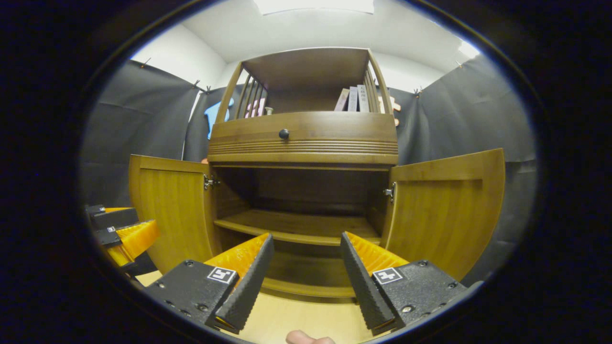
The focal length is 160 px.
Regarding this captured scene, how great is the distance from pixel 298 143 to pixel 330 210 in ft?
1.371

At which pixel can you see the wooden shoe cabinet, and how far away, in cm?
(303, 141), 36.6 cm

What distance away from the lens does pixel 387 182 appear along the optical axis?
1.174ft

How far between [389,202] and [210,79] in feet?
5.390

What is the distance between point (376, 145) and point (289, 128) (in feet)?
0.726

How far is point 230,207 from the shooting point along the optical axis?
523 mm

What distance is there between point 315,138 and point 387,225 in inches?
12.18

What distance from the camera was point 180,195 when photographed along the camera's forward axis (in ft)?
1.004

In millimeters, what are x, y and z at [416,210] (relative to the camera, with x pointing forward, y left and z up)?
(229, -205, -74)

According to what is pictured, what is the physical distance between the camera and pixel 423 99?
2.848 feet

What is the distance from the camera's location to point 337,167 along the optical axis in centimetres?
35.5

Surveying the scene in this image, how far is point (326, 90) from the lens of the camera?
80.1cm

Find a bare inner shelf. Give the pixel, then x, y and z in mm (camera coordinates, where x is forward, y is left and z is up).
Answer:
(296,224), at (501, 36, -191)

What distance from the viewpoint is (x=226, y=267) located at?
75 millimetres

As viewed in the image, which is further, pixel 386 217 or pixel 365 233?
pixel 365 233

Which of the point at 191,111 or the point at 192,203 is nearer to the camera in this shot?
the point at 192,203

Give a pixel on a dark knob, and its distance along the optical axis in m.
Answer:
(284, 134), 0.358 m

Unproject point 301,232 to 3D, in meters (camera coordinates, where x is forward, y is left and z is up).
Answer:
(0.433, 0.016, -0.194)

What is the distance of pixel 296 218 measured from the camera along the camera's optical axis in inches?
22.68

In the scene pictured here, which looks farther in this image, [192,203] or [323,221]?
[323,221]
